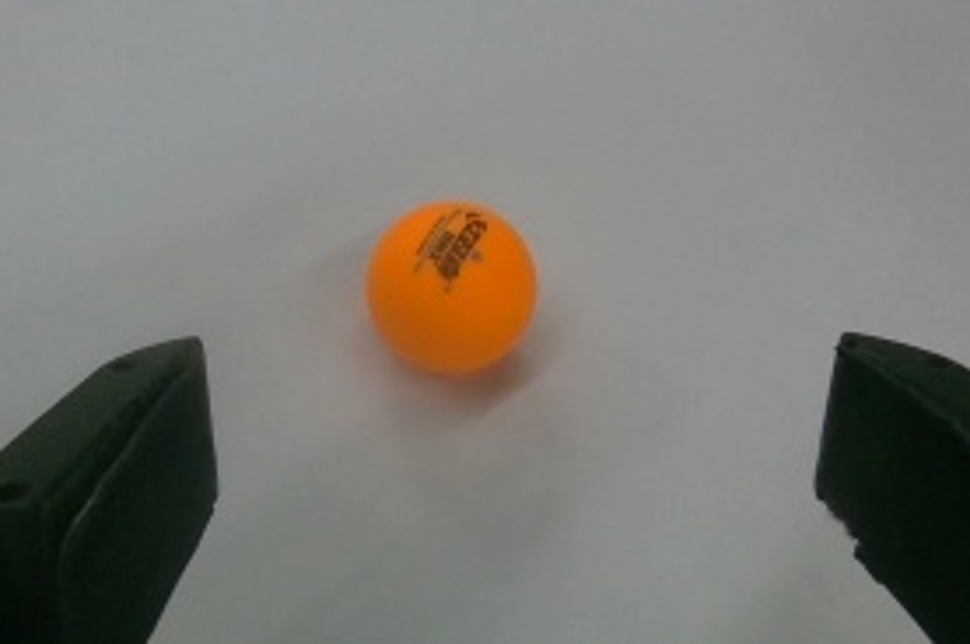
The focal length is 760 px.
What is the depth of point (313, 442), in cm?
17.7
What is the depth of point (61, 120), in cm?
22.3
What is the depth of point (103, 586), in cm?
7.1
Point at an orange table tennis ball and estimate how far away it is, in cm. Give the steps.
Pixel: (453, 292)
Endpoints: (451, 201), (451, 372)
Span in pixels = 372 − 201 = 171 px
Real span ≈ 3.8 cm
Depth = focal length × real span ÷ span in pixels = 760 × 3.8 ÷ 171 = 16.9 cm
